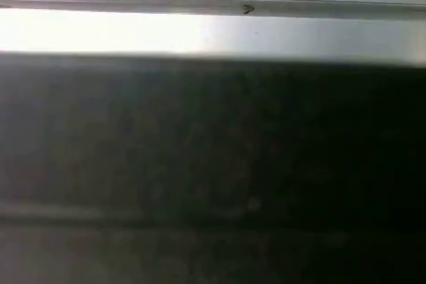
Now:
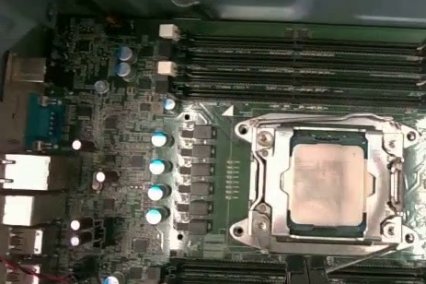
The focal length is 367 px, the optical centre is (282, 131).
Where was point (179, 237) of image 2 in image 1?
out of view
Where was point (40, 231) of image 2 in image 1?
out of view
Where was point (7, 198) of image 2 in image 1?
out of view
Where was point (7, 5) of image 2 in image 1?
out of view
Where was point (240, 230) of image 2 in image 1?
out of view
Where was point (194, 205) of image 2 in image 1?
out of view
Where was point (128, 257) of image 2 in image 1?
out of view
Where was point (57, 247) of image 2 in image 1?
out of view
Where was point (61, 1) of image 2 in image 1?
out of view
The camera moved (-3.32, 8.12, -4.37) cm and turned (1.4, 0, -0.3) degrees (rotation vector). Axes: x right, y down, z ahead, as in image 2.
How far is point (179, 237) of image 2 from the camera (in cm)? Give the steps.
Match in image 1: out of view, so can't triangulate
Depth by eye: about 19.9 cm
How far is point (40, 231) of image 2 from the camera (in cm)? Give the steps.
Match in image 1: out of view, so can't triangulate
Depth by eye: about 18.5 cm
